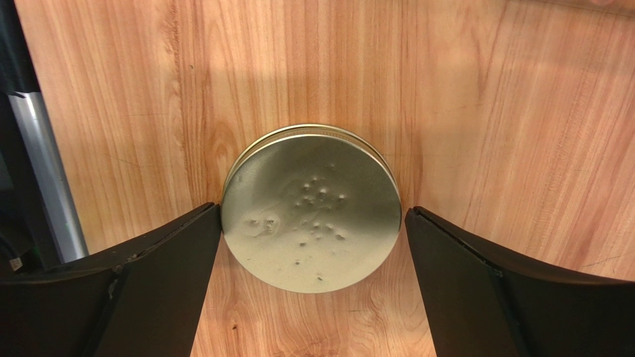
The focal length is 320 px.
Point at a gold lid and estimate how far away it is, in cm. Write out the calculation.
Position in the image: (311, 206)
Endpoints: (222, 224), (397, 192)
Size in the image = √((397 − 222)² + (224 − 192)²) = 178 px
Physical size ≈ 8.0 cm
Distance = focal length × physical size / size in the image = 320 × 8.0 / 178 = 14.4 cm
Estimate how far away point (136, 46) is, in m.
0.129
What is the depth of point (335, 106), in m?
0.138
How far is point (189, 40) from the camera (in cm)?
12.8
